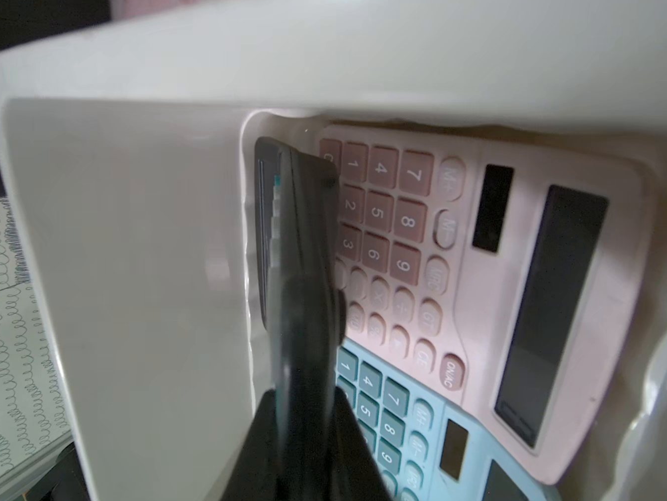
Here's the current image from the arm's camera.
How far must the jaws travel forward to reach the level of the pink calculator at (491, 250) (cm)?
5.1
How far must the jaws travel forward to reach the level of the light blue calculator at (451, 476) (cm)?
3.7
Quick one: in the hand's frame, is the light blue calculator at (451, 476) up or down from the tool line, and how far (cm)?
10.3 down
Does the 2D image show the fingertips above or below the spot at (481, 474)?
Above
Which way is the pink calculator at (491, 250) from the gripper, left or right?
right
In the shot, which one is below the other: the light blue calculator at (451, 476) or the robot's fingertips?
The light blue calculator at (451, 476)
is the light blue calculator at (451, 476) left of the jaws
Nope
